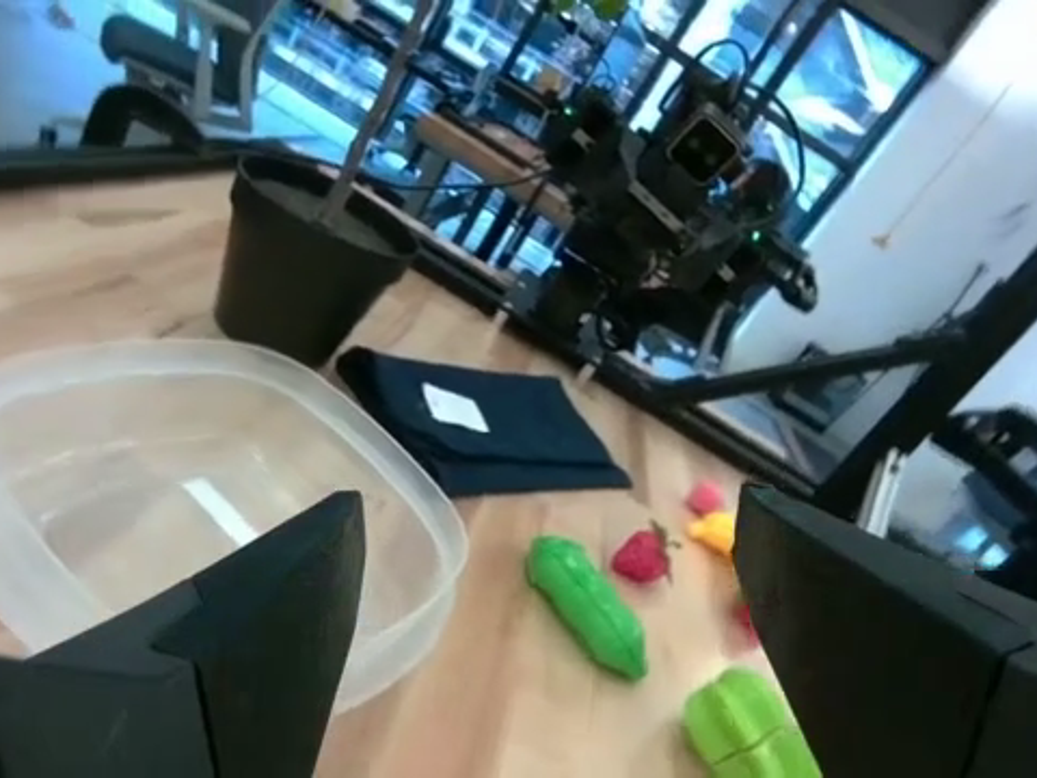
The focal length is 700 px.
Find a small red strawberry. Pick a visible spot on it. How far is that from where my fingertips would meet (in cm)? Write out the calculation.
Where the fingertips would meet: at (544, 518), depth ≈ 11.0 cm
Small red strawberry: at (642, 554), depth ≈ 44.7 cm
Ahead = object depth - fingertip depth = 44.7 - 11.0 = 33.7 cm
Right of the fingertips ≈ 9.4 cm
Down from the fingertips ≈ 8.2 cm
Distance = √(ahead² + right² + down²) = √(33.7² + 9.4² + 8.2²) = 35.9 cm
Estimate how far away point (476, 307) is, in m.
0.752
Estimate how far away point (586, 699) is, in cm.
33.9
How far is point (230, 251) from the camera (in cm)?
42.3
